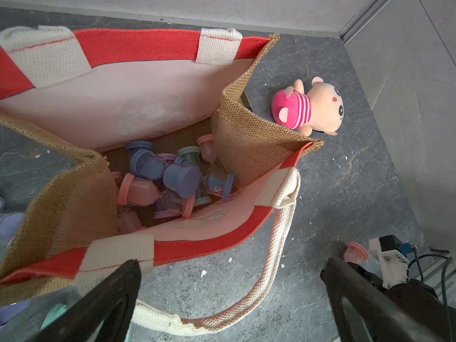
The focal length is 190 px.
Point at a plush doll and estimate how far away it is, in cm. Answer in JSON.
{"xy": [310, 112], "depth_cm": 43.3}
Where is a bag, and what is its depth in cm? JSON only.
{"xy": [93, 89], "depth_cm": 16.6}
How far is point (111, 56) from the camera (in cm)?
14.8
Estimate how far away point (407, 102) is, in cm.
56.8
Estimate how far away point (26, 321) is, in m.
0.253
